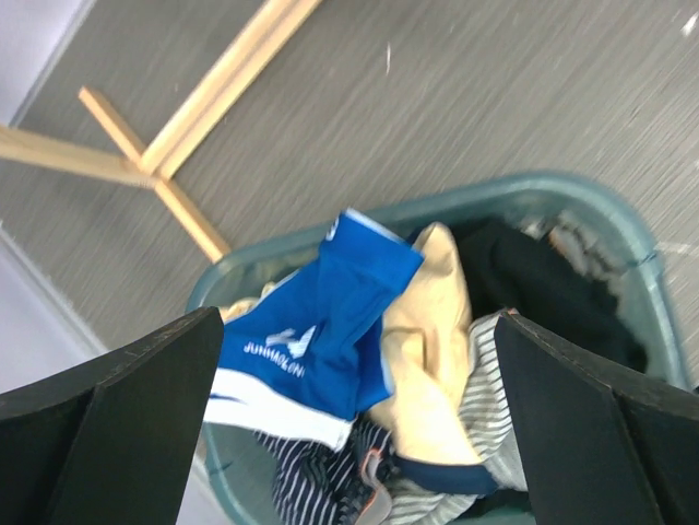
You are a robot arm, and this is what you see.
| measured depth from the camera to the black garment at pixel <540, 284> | 29.3 cm |
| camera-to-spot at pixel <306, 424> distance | 31.4 cm |
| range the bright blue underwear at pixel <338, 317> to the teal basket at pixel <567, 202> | 17.5 cm |
